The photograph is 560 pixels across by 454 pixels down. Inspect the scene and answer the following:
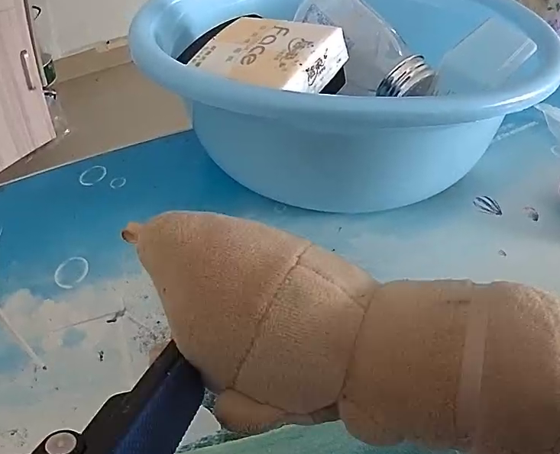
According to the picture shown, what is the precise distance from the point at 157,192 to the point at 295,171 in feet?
0.329

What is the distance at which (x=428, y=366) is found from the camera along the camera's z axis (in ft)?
0.283

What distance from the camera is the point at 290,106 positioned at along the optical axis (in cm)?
16.6

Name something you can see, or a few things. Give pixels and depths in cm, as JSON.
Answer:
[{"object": "basin", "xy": [347, 98], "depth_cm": 16.5}, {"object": "tan plush", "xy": [370, 336], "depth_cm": 9.4}]

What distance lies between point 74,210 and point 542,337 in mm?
263

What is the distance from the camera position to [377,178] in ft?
0.715

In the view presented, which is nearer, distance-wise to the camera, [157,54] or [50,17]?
[157,54]

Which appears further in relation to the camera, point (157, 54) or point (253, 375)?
point (157, 54)

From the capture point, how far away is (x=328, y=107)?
0.163 metres

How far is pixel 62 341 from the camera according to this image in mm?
207

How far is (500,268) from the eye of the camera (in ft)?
0.739

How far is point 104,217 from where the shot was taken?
0.871 ft

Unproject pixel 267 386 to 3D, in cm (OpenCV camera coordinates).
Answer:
(-0.4, 3.4, 9.8)

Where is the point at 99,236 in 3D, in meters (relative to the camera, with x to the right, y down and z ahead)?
(-0.104, 0.006, 0.256)

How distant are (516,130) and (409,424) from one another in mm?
304

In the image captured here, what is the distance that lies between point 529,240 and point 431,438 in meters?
0.192

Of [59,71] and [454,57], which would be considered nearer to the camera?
[454,57]

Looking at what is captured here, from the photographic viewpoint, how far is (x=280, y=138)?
20.3 centimetres
